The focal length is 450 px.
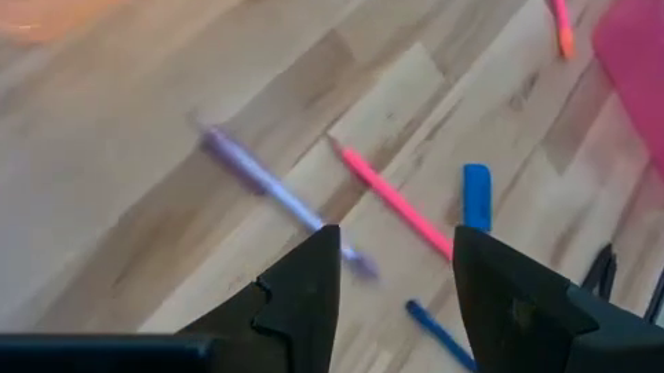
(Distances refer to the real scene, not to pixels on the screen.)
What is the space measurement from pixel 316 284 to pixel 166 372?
0.04 metres

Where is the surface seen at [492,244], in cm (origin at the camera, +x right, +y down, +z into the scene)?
(3.4, 1.2, 9.2)

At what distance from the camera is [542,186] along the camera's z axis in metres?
0.36

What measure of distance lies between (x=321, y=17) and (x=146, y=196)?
146 millimetres

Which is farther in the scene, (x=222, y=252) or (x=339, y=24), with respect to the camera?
(x=339, y=24)

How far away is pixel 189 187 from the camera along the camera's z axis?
0.772 ft

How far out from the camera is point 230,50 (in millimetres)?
247

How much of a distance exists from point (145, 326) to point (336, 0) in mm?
215

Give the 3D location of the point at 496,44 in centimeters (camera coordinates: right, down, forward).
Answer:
(13.2, -11.4, 34.5)

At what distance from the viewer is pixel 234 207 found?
9.68 inches

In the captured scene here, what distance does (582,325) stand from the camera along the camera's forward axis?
2.36 inches

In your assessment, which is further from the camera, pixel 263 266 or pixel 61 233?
pixel 263 266

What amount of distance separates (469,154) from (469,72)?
0.06 meters

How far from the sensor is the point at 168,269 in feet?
0.75

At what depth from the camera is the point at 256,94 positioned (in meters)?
0.25

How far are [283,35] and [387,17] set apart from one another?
0.08 m

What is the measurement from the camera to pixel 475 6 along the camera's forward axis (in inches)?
13.24

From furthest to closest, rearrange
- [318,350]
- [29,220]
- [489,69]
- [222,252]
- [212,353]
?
[489,69] > [222,252] > [29,220] > [318,350] > [212,353]

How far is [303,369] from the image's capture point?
0.218 ft

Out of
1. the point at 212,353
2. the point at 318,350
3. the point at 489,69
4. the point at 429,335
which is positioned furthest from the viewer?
the point at 489,69

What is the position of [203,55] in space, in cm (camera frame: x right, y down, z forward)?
(-6.8, -7.0, 24.0)

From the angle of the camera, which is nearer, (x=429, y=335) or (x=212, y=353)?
(x=212, y=353)

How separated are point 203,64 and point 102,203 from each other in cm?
8.6
